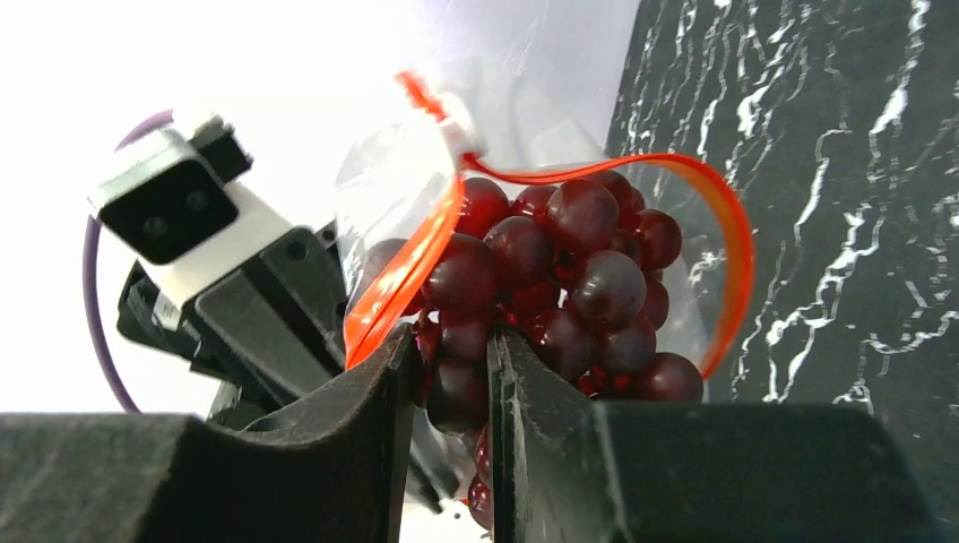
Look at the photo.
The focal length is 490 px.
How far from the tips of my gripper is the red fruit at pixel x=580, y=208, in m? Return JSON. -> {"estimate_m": 0.053}
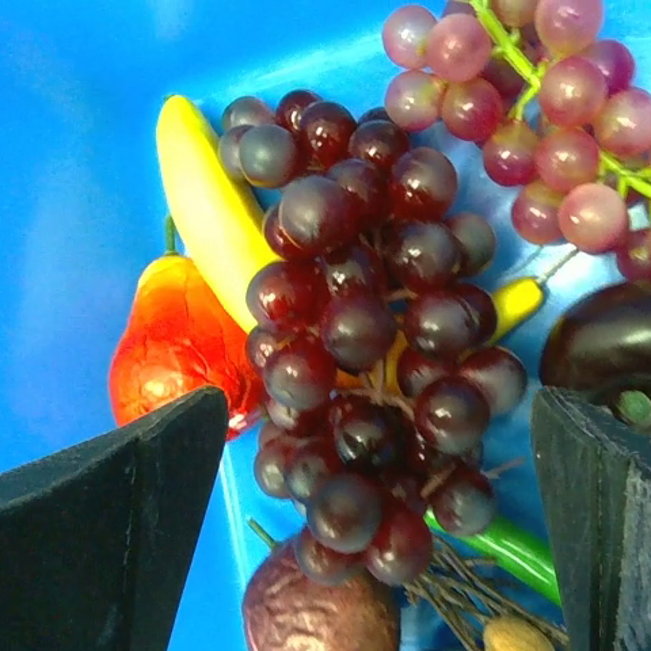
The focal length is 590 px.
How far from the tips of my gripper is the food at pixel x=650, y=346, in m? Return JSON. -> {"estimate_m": 0.070}
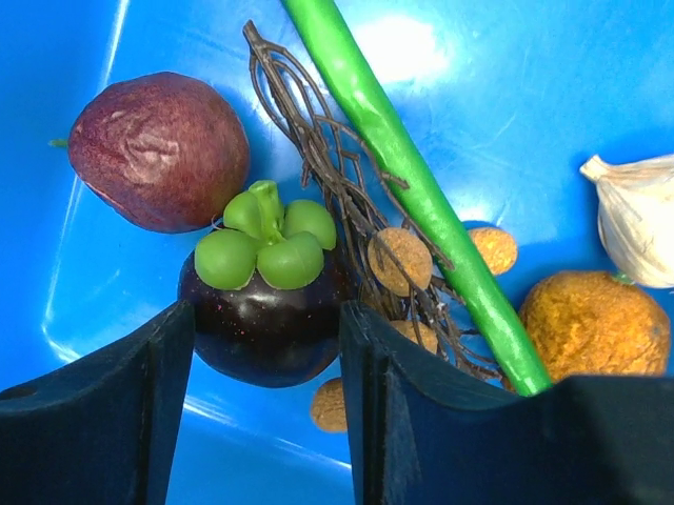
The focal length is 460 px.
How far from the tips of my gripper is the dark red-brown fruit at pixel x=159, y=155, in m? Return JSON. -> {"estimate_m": 0.059}
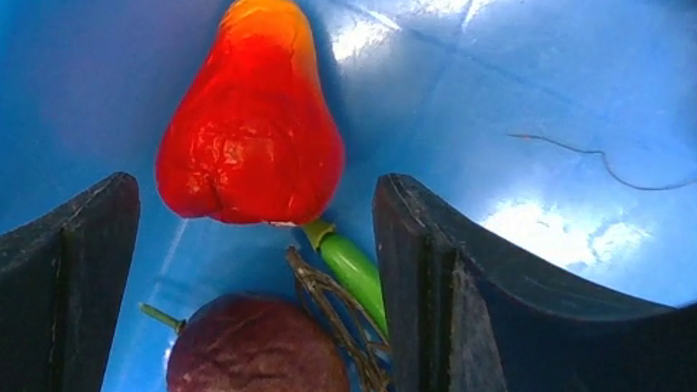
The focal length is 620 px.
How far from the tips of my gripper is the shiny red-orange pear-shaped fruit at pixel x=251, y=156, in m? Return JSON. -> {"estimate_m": 0.022}
